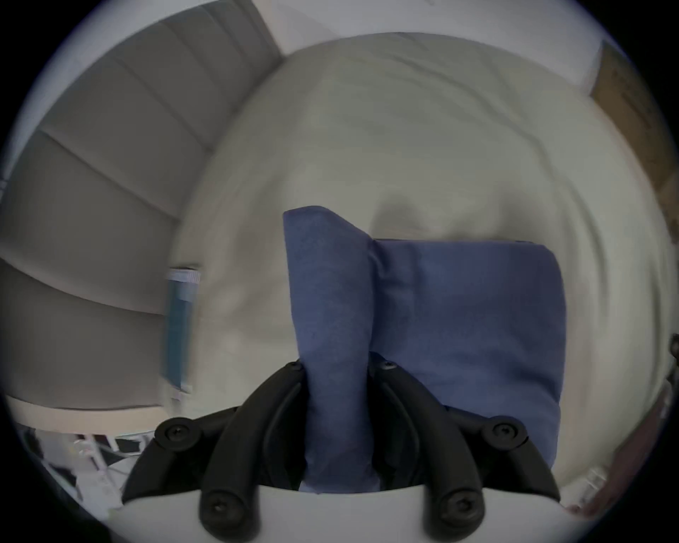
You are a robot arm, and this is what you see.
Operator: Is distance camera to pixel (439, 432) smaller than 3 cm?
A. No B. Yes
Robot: A
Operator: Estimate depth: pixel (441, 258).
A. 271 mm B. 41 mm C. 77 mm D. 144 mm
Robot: D
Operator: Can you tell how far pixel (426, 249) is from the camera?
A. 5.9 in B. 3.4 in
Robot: A
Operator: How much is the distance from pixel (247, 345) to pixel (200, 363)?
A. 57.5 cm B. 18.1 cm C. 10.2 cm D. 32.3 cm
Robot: C
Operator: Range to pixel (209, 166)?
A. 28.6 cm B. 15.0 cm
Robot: A
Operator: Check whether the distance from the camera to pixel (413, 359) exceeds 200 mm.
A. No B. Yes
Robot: A
